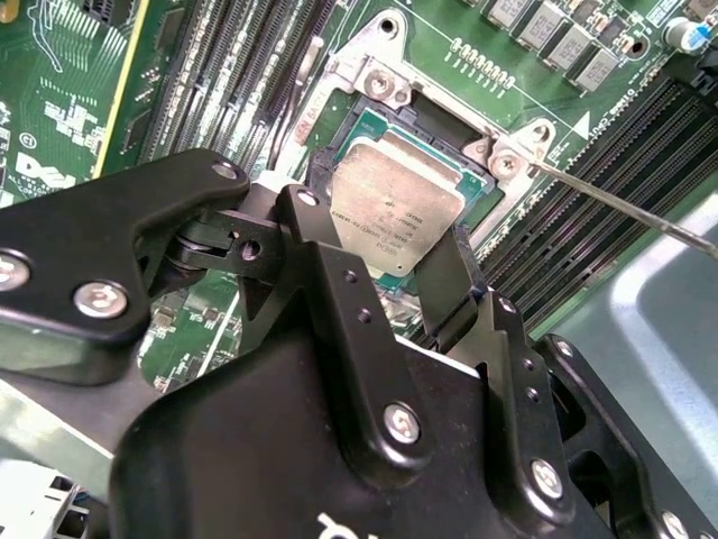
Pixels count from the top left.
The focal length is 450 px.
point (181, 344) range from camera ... 8 in.
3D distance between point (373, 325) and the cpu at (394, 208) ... 3 in.
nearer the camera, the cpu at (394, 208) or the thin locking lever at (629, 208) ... The thin locking lever.
